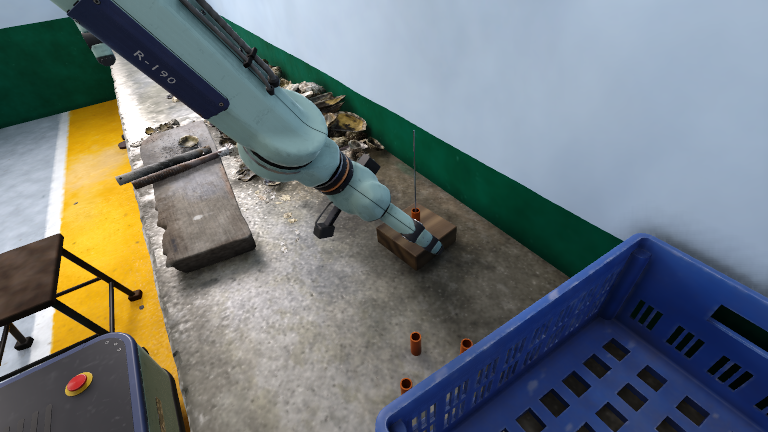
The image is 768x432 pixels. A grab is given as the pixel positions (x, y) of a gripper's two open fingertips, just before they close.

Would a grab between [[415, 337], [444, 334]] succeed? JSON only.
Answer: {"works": false, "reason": "misses"}

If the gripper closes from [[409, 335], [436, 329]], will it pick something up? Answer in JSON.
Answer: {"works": false, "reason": "misses"}

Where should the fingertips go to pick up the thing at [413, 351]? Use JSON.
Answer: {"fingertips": [[402, 349], [430, 352]]}

